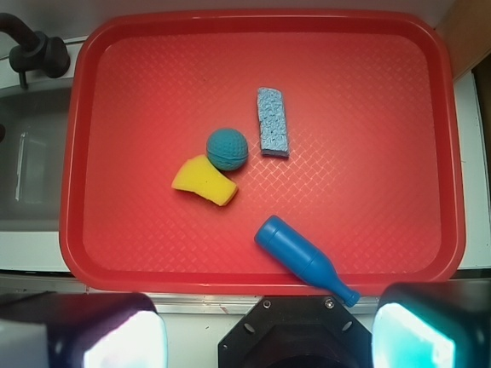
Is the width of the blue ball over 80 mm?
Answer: No.
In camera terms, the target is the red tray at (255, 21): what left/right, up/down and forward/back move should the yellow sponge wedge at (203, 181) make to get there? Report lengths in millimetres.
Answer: Right 49 mm, then up 185 mm, then forward 38 mm.
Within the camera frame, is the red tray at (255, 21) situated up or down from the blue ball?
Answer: Up.
